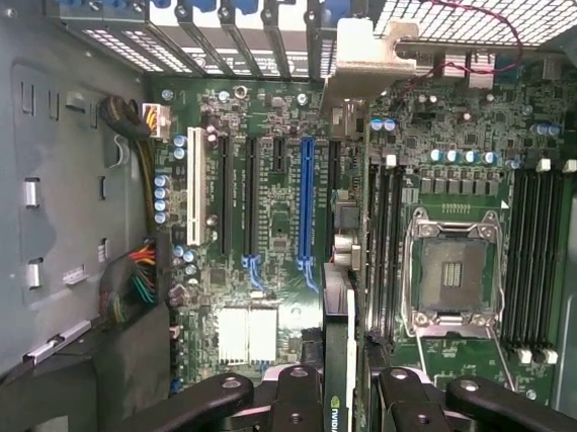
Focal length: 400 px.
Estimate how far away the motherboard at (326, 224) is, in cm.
31.0
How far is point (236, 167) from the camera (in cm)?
30.1
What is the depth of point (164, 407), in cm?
8.9
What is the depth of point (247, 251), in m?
0.305
